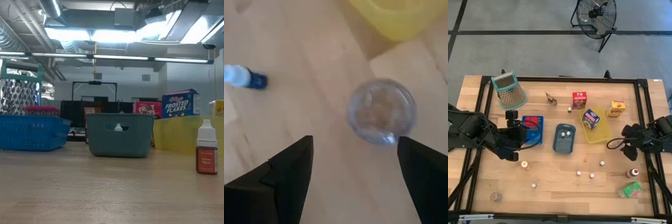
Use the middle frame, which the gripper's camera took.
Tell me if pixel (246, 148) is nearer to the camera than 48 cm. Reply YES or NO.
YES
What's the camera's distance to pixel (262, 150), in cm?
roughly 20.2 cm
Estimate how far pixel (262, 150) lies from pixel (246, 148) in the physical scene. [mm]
roughly 19 mm
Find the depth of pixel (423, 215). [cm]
roughly 8.1 cm
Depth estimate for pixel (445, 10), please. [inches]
roughly 6.1 in
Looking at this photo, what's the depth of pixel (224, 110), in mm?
roughly 216 mm
